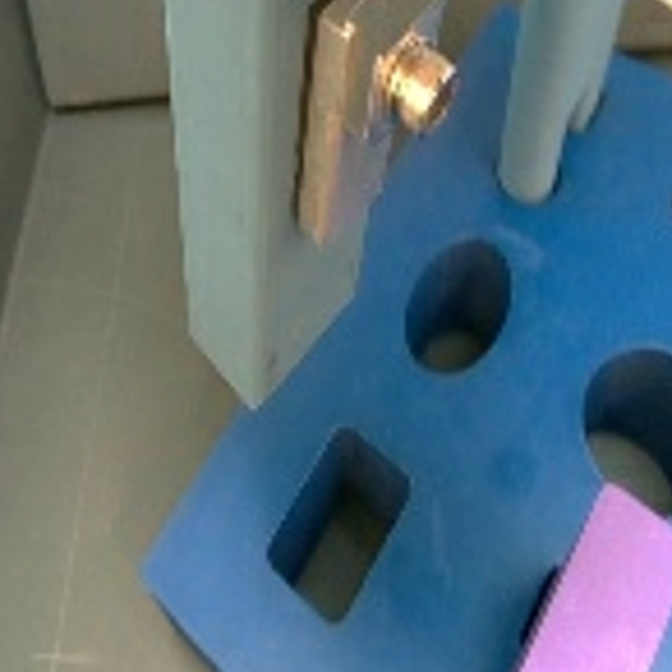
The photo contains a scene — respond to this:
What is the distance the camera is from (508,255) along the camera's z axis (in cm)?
26.4

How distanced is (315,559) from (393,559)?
0.179 ft

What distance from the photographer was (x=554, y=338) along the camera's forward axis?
0.251 meters

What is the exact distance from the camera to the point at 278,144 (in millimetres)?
131

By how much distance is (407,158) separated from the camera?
0.284m

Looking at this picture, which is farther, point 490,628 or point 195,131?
point 490,628

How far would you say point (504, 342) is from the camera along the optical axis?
25.1 centimetres

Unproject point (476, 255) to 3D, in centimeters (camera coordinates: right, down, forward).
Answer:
(5.1, -2.2, 27.4)

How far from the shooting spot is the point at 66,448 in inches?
11.73

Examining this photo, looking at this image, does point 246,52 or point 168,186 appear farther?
point 168,186

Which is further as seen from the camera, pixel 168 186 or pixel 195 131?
pixel 168 186

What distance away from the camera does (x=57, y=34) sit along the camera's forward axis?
355 millimetres

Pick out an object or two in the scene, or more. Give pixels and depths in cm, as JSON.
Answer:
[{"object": "bar", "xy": [255, 108], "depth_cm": 12.3}]

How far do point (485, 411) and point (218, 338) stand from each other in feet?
0.326

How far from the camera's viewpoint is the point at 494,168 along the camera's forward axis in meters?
0.279

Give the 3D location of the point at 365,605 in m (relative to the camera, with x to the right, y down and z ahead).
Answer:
(0.008, 0.060, 0.220)

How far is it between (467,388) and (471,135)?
0.083 m

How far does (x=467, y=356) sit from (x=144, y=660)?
15.4 centimetres
